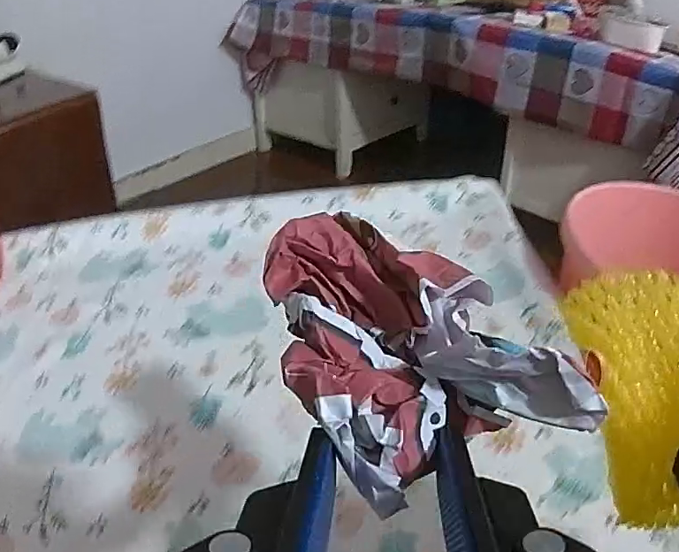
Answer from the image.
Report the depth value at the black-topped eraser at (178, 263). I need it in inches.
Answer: Can't see any black-topped eraser.
How far into the scene is point (484, 273), counting from the camera? I need it in inches.
Answer: 15.2
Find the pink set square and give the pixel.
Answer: Not visible.
Which one is more in the foreground, point (386, 113) or the checked-cloth side table at (482, 53)?
Answer: checked-cloth side table at (482, 53)
Point to the floral table, then give the depth in inches.
Answer: (57, 380), 11.9 inches
